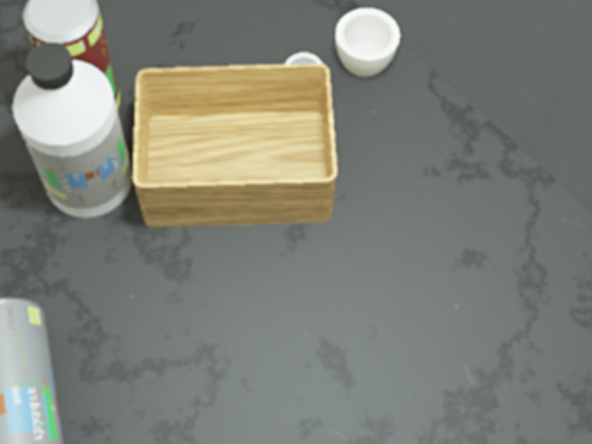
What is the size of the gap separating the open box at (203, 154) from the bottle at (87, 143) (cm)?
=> about 1.0 centimetres
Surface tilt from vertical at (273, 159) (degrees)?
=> about 90 degrees
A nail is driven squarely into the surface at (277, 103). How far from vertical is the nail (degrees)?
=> about 89 degrees
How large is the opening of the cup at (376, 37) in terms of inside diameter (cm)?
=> about 4.0 centimetres
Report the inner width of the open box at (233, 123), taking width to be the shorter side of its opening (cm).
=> about 9.7 centimetres
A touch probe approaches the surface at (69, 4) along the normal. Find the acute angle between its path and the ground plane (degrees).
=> about 90 degrees
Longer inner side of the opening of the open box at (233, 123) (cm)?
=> about 14.2 centimetres
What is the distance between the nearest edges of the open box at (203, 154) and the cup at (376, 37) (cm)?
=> about 4.0 centimetres
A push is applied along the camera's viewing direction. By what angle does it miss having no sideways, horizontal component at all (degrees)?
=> about 25 degrees
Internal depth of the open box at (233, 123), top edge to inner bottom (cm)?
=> about 6.7 centimetres
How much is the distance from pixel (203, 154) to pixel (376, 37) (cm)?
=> about 17.8 centimetres
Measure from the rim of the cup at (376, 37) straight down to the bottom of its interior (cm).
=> about 3.1 centimetres
